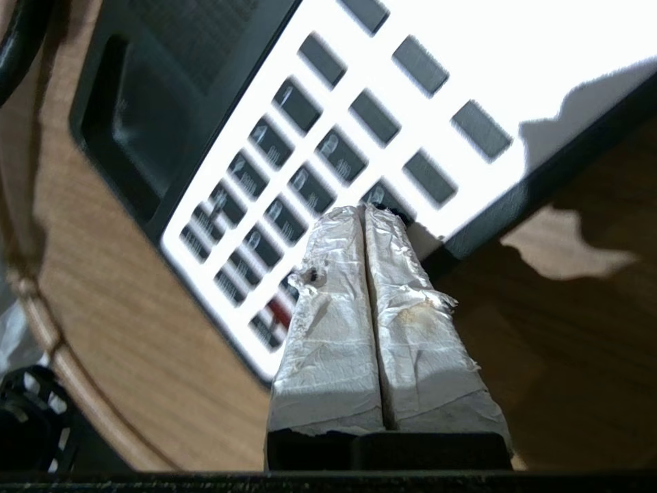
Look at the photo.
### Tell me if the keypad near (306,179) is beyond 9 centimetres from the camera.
Yes

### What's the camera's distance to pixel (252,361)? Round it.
16 centimetres from the camera.

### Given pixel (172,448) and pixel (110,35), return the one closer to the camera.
Pixel (110,35) is closest.

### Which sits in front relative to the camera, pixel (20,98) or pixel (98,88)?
Going with pixel (98,88).

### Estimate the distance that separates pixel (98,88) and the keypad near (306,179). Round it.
They're about 10 centimetres apart.

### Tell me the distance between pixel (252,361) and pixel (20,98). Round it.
The distance is about 21 centimetres.

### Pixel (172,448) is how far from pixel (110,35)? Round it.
About 21 centimetres apart.

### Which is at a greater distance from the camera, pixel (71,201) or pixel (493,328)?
Pixel (71,201) is farther.

